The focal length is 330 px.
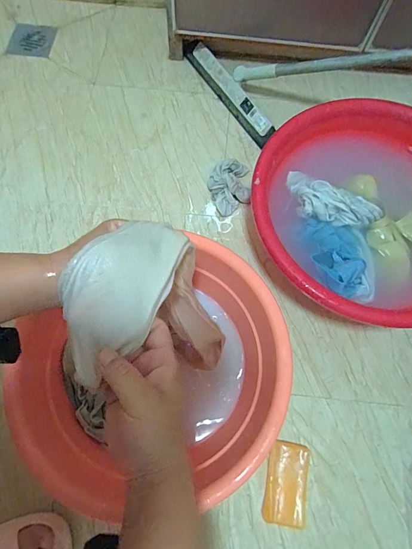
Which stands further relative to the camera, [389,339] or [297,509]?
[389,339]

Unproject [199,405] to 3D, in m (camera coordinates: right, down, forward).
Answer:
(-0.010, 0.200, 0.508)

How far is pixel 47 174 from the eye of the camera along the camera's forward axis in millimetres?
637

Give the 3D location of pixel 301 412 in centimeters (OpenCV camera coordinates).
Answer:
(14.5, 20.9, 50.5)

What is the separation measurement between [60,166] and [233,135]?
0.347 meters

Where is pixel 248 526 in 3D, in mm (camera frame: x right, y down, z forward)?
(57, 342, 451)

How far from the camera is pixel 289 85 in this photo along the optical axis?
2.312 feet

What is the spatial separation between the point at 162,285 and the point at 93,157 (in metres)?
0.458

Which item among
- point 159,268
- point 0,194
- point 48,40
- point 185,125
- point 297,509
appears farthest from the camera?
point 48,40

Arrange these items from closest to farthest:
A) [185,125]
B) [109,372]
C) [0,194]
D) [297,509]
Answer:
[109,372] → [297,509] → [0,194] → [185,125]

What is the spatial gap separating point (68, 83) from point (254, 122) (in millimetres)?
407

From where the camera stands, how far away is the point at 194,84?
715mm

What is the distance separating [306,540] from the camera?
0.448m

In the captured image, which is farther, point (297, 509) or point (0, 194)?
point (0, 194)

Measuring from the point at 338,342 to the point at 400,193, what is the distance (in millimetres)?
260

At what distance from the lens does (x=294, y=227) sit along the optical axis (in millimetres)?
523

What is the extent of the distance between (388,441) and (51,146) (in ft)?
2.563

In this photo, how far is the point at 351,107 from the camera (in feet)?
1.759

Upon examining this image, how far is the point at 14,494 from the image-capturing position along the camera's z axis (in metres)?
0.466

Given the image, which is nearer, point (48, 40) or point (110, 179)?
point (110, 179)

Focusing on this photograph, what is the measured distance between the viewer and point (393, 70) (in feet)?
2.361

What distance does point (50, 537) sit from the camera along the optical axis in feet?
1.409

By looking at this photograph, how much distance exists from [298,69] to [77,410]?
67.2 centimetres
